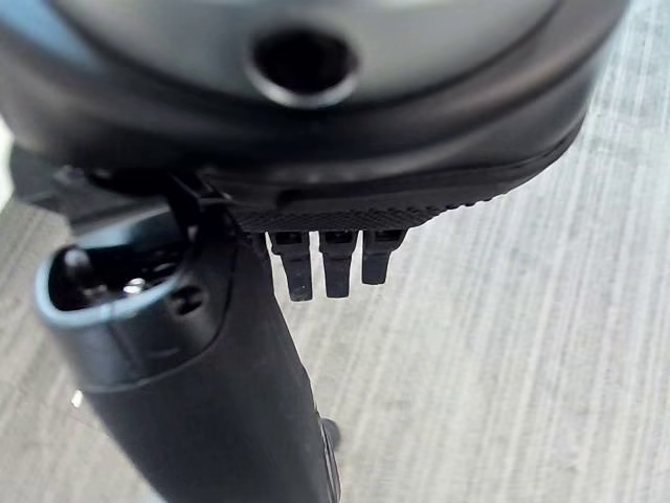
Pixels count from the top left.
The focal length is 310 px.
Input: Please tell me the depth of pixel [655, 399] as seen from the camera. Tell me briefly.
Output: The depth is 20.5 inches.
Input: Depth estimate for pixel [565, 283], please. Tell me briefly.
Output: That's 22.7 inches.
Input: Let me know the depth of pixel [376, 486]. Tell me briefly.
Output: Roughly 20.9 inches from the viewpoint.
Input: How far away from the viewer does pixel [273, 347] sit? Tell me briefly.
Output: Estimated at 2.9 inches.
